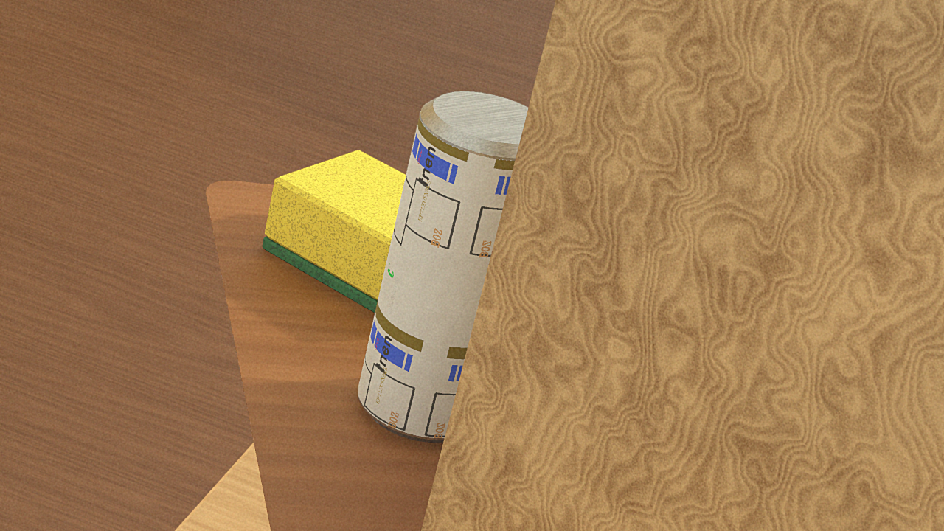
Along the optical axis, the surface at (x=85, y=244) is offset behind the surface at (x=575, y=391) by 177.6 centimetres.
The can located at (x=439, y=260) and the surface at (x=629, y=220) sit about 18.0 centimetres from each other.
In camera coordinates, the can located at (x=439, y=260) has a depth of 71.3 centimetres.
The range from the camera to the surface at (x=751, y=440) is 52.3 centimetres.
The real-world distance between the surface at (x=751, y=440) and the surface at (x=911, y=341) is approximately 6.3 centimetres.
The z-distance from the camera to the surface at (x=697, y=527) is 54.3 centimetres.
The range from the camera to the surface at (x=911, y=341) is 47.8 centimetres.
